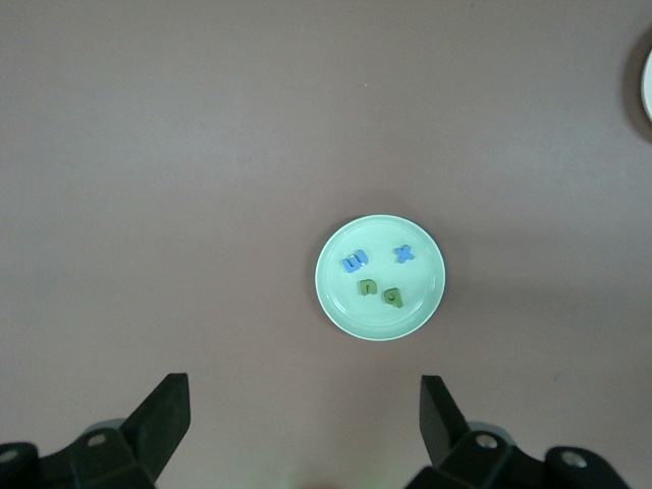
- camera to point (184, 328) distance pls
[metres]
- 0.654 metres.
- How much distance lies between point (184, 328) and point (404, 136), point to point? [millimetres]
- 470 millimetres.
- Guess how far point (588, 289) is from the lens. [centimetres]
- 63.6 centimetres.
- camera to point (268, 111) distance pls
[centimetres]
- 59.3 centimetres.
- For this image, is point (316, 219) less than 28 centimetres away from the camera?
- No.
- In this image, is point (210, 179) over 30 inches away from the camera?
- No.
